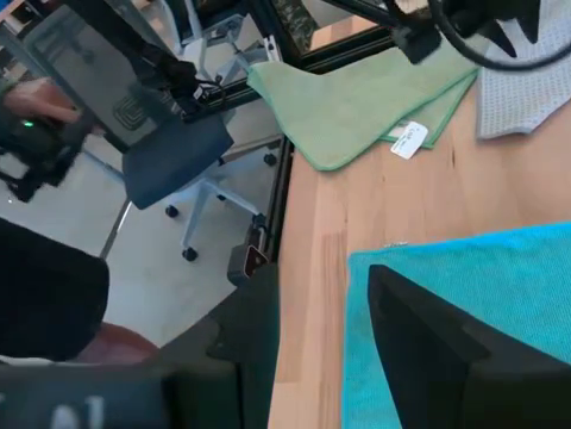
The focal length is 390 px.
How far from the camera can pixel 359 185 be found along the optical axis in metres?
0.524

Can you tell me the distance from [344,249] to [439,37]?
0.815ft

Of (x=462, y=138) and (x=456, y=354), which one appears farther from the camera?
(x=462, y=138)

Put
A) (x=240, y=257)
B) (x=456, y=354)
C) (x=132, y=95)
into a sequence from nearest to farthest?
(x=456, y=354), (x=240, y=257), (x=132, y=95)

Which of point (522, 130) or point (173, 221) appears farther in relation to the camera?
point (173, 221)

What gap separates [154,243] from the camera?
7.310 ft

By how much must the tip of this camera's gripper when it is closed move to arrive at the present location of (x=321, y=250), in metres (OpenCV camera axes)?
(0.033, 0.027, 0.379)

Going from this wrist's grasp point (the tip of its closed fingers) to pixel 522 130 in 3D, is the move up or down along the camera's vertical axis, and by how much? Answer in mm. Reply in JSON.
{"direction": "up", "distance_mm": 116}

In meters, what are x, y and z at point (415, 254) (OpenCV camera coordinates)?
(0.143, 0.044, 0.420)

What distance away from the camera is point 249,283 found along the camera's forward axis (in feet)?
0.294

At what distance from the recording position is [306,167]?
23.62 inches

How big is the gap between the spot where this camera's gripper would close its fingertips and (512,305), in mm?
312

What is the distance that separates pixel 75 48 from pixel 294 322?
1796mm

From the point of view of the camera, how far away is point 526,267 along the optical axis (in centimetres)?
35.9

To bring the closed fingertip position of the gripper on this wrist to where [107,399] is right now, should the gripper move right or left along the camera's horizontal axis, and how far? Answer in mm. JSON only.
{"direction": "left", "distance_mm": 28}

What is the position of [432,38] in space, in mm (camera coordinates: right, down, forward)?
(132, -157, 342)

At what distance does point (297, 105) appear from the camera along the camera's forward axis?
26.43 inches

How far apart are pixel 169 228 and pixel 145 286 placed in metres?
0.370

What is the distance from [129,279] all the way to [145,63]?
1642mm

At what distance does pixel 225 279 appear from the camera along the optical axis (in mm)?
1796

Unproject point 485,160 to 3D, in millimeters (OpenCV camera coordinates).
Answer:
(238, -64, 453)

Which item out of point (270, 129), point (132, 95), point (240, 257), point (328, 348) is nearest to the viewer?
point (328, 348)

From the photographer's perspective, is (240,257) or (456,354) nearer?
(456,354)

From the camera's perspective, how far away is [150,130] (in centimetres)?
192.0

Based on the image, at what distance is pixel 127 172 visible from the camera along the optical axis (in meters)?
1.803

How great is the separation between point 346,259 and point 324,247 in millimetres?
38

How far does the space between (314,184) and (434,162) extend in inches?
6.67
